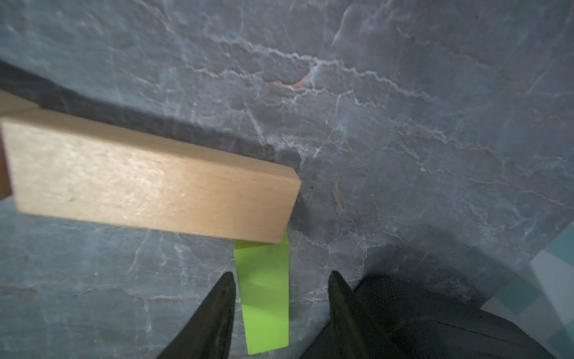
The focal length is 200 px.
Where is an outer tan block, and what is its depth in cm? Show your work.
Location: (148, 186)
Edges: (127, 225), (151, 134)
Apparent span = √((151 − 127)² + (225 − 134)²) = 94 px
True span ≈ 3.2 cm
Distance from the camera = focal length × true span / apparent span = 200 × 3.2 / 94 = 6.8 cm
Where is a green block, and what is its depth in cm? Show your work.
Location: (263, 295)
Edges: (240, 297), (289, 290)
Apparent span = √((289 − 240)² + (297 − 290)²) = 49 px
True span ≈ 2.5 cm
Distance from the camera = focal length × true span / apparent span = 200 × 2.5 / 49 = 10.2 cm
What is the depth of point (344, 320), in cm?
7.3
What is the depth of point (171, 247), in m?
0.10
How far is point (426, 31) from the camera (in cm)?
8.1
